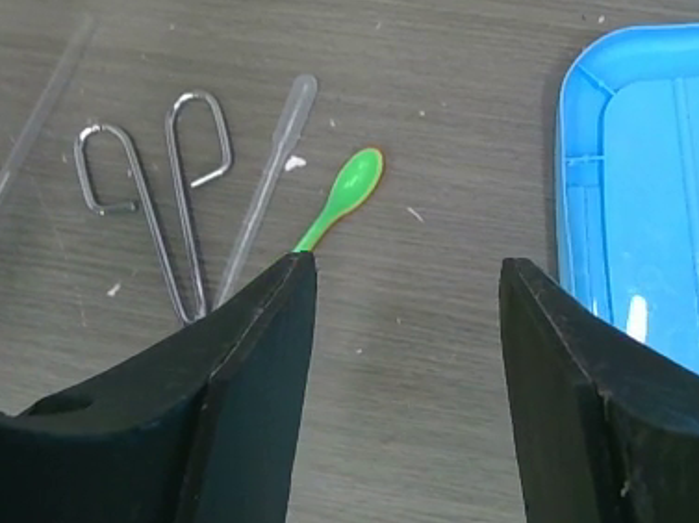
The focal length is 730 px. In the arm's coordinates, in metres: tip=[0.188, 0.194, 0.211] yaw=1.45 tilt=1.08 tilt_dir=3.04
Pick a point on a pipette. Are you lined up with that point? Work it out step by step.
Pipette: at (297, 108)
Where the gripper would land, going straight down: (431, 308)
Error right in the image ~ -0.065 m
Error up in the image ~ 0.098 m
Image right, in the arm's axes = (cos(yaw), sin(yaw)) = (cos(1.45), sin(1.45)) = (0.121, 0.993)
Image up, in the arm's axes = (-sin(yaw), cos(yaw)) = (-0.993, 0.121)
Move = error right * image right + error up * image up = -0.065 * (0.121, 0.993) + 0.098 * (-0.993, 0.121) = (-0.105, -0.053) m
Goal = tip + move = (0.188, 0.194) + (-0.105, -0.053) = (0.083, 0.141) m
Distance to move = sqrt((-0.105)**2 + (-0.053)**2) = 0.118 m
Lined up (within 0.02 m)? 0.118 >= 0.02, so no
